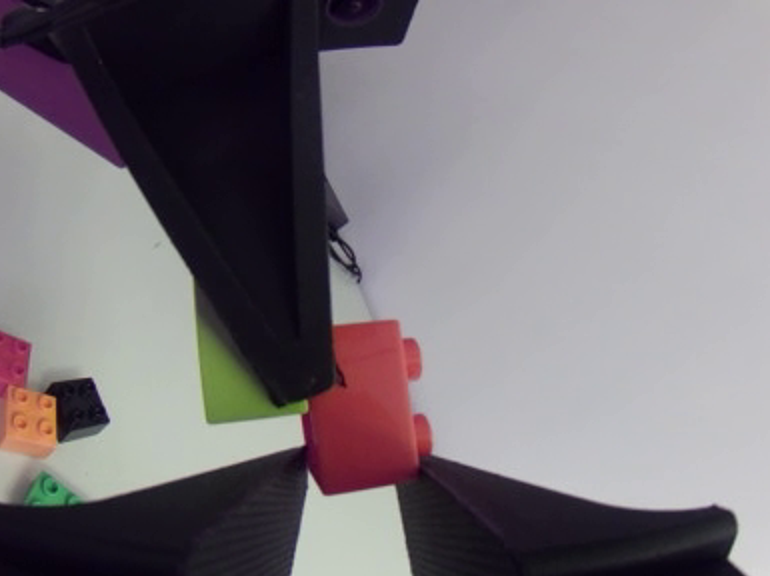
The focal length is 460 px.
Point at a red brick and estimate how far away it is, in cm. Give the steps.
Position in the image: (369, 411)
Edge pixels: (352, 322), (375, 487)
Size in pixels = sqrt((375 - 352)^2 + (487 - 322)^2) = 167 px
Real size ≈ 3.6 cm
Distance from the camera = focal length * real size / size in pixels = 460 * 3.6 / 167 = 9.9 cm
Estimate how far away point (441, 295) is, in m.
0.809
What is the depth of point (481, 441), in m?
0.677
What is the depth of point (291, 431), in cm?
43.6
